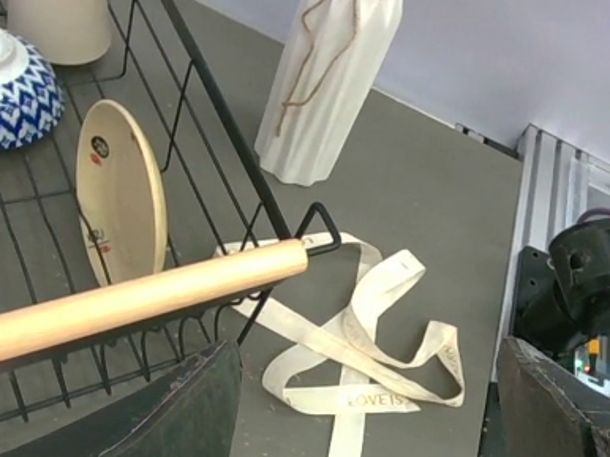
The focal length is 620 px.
Input: Could you check if the spot at (520, 266) is closer to the camera than 100 cm? Reply YES or NO.
Output: YES
Input: Say the depth of the spot at (261, 298). Answer in a sentence.
Output: The depth is 43.2 cm.
Input: What's the straight distance from the spot at (520, 266) over to the spot at (410, 318)? Tell me briefly.
Output: Close to 15.1 cm.
Input: Give me the depth of the spot at (582, 228). Tell me briefly.
Output: Somewhere near 49.8 cm.
Input: Any idea how far the spot at (383, 21) is from the spot at (26, 217)? Tell me briefly.
Output: Around 31.6 cm.
Input: Along the viewing direction, how far away is the spot at (26, 217)? Answer in a sentence.
Output: It's about 50.4 cm away.
Input: Is it the spot at (383, 21) or the spot at (410, 318) that's closer to the camera? Tell me briefly.
Output: the spot at (383, 21)
Input: At what distance from the camera does the spot at (54, 441) appear? Tell me briefly.
Output: Somewhere near 8.8 cm.
